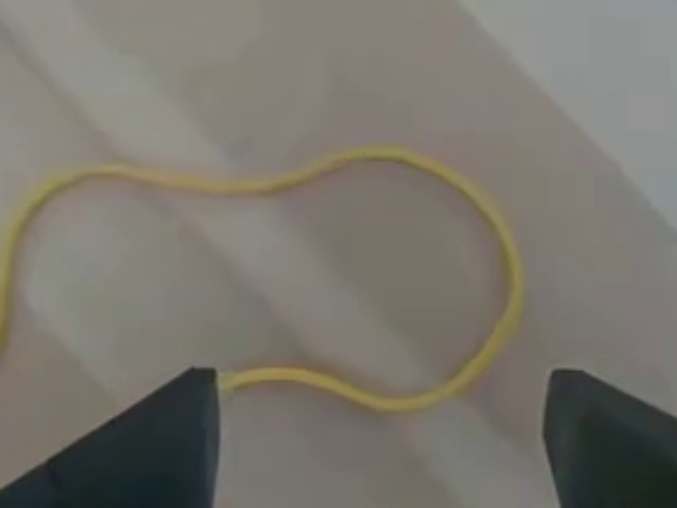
Which one is closer up, the spot at (635, 473) or the spot at (378, 236)? Use a full sentence.
Of the spot at (635, 473) and the spot at (378, 236), the one in front from the camera's view is the spot at (635, 473).
Which one is closer up, the spot at (350, 240) or the spot at (649, 433)? Use a full sentence.
Of the spot at (350, 240) and the spot at (649, 433), the one in front from the camera's view is the spot at (649, 433).
Under 0.2 meters from the camera, the spot at (167, 179)?
Yes.
From where this photo was taken, how far away is the spot at (528, 55)? Use a full sentence.
Measured from the camera, the spot at (528, 55) is 0.138 meters away.
How much distance separates the camera from the spot at (224, 229)? Use a full sentence.
The camera sees the spot at (224, 229) at a depth of 0.138 meters.
Distance from the spot at (528, 55) to the spot at (378, 236)? Use a full sentence.
The Euclidean distance from the spot at (378, 236) to the spot at (528, 55) measures 0.041 meters.
